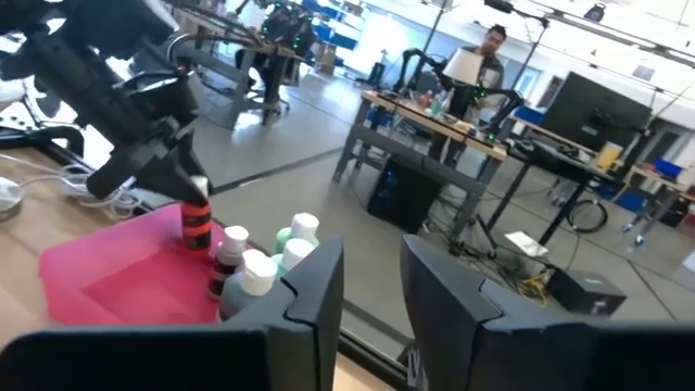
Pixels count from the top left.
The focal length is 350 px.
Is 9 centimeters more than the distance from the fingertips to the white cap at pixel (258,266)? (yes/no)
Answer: No.
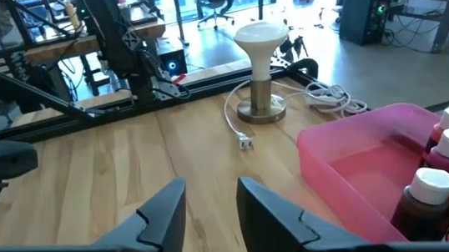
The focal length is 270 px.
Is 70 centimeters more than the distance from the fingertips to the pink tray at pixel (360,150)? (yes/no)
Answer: Yes.
